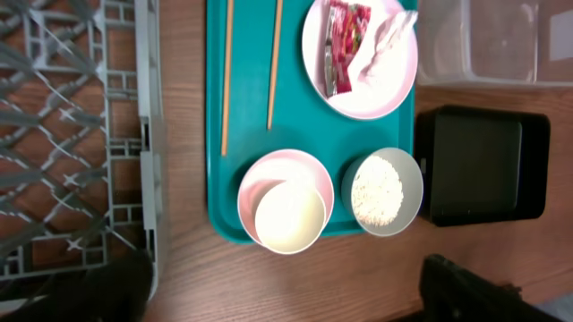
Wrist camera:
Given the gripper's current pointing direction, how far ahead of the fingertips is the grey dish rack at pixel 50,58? Approx. 227mm.
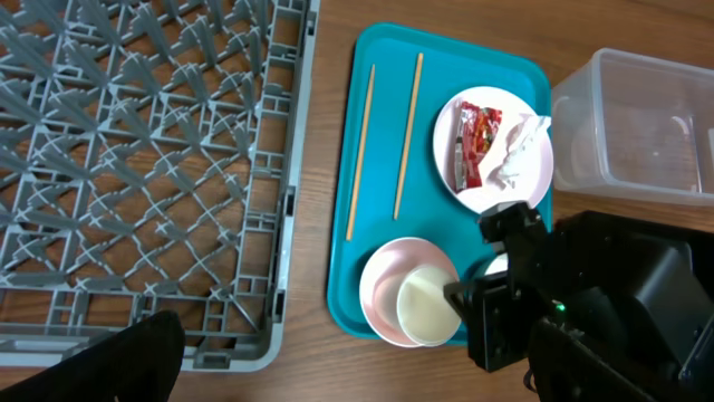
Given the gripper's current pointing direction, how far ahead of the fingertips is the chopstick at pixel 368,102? Approx. 415mm.
